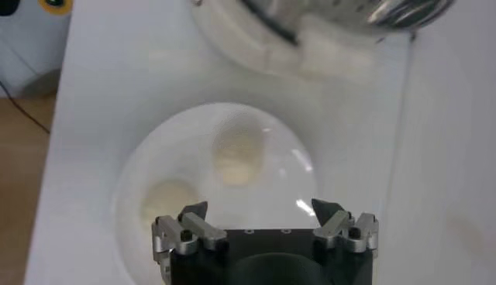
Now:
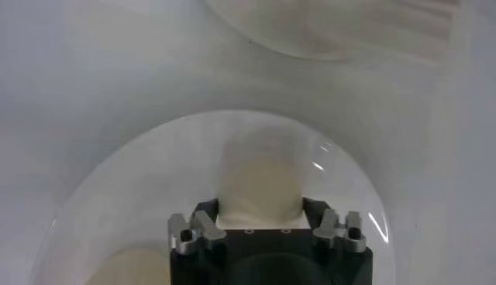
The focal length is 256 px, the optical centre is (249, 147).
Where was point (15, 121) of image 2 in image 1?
[95, 106]
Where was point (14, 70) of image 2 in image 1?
[95, 74]
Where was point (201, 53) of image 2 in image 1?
[205, 67]
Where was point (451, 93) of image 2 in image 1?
[355, 96]
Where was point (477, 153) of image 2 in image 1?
[370, 133]
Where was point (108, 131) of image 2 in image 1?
[150, 113]
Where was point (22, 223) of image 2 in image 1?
[99, 167]
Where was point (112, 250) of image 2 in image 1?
[153, 185]
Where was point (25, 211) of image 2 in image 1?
[101, 160]
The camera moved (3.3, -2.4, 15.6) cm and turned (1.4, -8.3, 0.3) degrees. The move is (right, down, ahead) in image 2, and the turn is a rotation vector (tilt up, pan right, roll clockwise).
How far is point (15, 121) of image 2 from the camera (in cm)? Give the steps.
Match in image 1: (95, 106)
Lens distortion: small
Corrected for the turn = (95, 106) rotated by (-1.4, 8.3, -0.3) degrees = (142, 116)
Disparity in x = 142 - 15 = 127 px
Pixels from centre = 142 - 249 = -107 px
Depth = (focal length * move right - pixels from centre * move ahead) / disparity = (256 * 3.3 - (-107) * 15.6) / 127 = (844.8 - (-1669.2)) / 127 = 2514 / 127 = 19.8 cm
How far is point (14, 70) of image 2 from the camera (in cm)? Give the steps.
Match in image 1: (95, 74)
Lens distortion: small
Corrected for the turn = (95, 74) rotated by (-1.4, 8.3, -0.3) degrees = (142, 86)
Disparity in x = 142 - 14 = 128 px
Pixels from centre = 142 - 249 = -107 px
Depth = (focal length * move right - pixels from centre * move ahead) / disparity = (256 * 3.3 - (-107) * 15.6) / 128 = (844.8 - (-1669.2)) / 128 = 2514 / 128 = 19.6 cm
